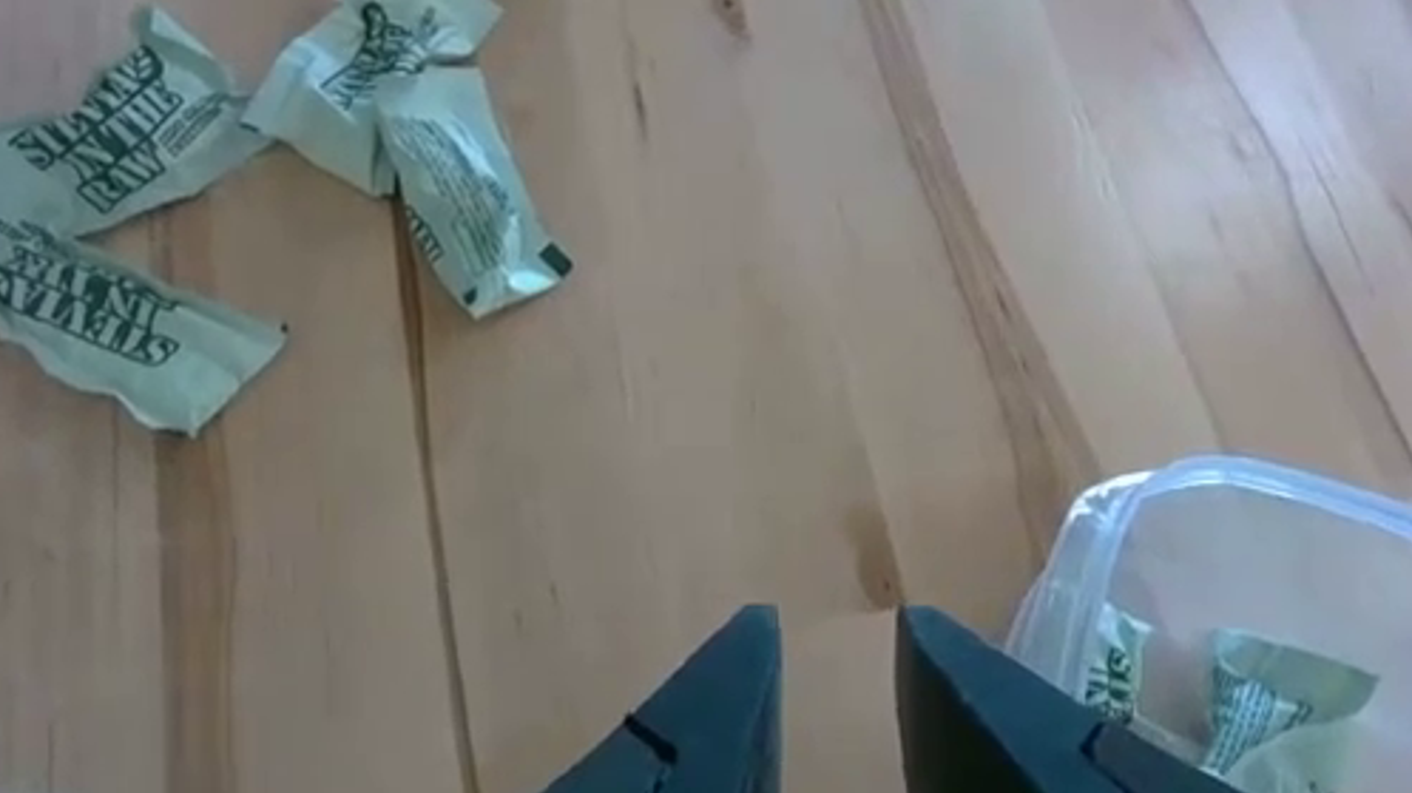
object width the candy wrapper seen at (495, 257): 25 mm
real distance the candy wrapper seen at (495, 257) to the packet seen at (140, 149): 66 mm
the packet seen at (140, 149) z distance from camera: 169 mm
